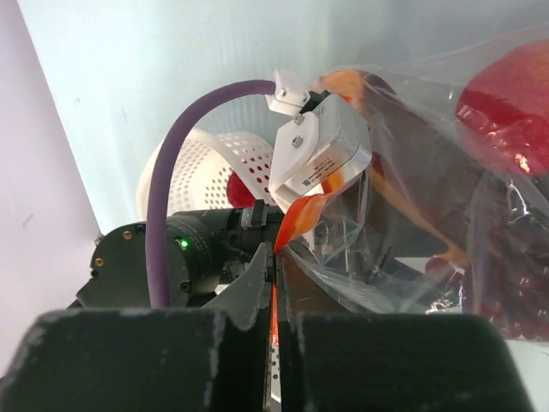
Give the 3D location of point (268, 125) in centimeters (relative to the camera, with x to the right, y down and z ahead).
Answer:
(-0.8, -8.8, 37.0)

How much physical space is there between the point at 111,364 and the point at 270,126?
35.2 centimetres

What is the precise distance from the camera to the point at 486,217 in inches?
9.39

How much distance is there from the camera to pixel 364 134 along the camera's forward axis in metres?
0.17

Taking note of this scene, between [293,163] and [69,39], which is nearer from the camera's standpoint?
[293,163]

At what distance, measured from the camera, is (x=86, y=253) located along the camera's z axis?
843 mm

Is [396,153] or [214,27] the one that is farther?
[214,27]

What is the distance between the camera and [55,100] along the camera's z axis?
654 mm

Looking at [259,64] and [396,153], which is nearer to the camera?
[396,153]

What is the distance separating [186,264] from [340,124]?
0.344ft

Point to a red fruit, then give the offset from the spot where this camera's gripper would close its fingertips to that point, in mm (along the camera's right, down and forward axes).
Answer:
(506, 103), offset (152, -83, 65)

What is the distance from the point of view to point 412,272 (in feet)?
0.79

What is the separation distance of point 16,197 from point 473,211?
813 mm

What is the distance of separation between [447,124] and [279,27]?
18.1 cm

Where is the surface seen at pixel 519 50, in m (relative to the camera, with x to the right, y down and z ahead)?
(0.158, -0.100, 0.212)

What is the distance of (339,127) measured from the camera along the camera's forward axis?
162 millimetres

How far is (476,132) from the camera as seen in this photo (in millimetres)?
232

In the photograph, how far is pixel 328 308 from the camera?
7.7 centimetres
